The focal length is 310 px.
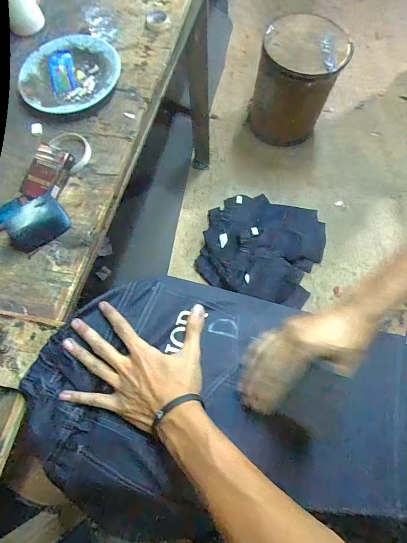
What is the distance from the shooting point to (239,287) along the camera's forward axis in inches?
49.19

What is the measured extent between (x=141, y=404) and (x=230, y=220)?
1024 mm

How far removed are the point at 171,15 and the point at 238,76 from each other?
128.4cm

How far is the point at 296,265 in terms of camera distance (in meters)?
1.321

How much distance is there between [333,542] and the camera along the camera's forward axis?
0.734 feet

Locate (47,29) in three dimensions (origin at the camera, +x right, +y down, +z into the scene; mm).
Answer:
(-359, -558, 704)

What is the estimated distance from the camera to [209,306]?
1.354ft

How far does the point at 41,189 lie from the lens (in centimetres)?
51.0

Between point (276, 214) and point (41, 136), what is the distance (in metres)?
1.032

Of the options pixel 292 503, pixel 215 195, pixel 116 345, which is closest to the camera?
pixel 292 503

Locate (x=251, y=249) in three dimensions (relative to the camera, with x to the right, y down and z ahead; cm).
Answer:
(19.8, -8.9, 125.6)

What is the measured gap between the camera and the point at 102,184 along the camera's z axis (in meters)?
0.535

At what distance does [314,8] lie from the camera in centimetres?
129.4

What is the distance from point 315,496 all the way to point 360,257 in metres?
1.204

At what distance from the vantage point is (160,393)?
33.9cm

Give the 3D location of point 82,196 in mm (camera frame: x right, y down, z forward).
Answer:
(-209, -129, 529)

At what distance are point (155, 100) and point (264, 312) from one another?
1.564 feet

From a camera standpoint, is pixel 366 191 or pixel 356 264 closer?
pixel 356 264

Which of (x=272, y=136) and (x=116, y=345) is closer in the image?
(x=116, y=345)

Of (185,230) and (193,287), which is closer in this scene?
(193,287)

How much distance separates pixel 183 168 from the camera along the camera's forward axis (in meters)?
1.477

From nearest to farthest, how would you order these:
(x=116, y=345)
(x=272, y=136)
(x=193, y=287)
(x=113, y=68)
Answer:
(x=116, y=345)
(x=193, y=287)
(x=113, y=68)
(x=272, y=136)

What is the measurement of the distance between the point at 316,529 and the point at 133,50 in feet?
2.679
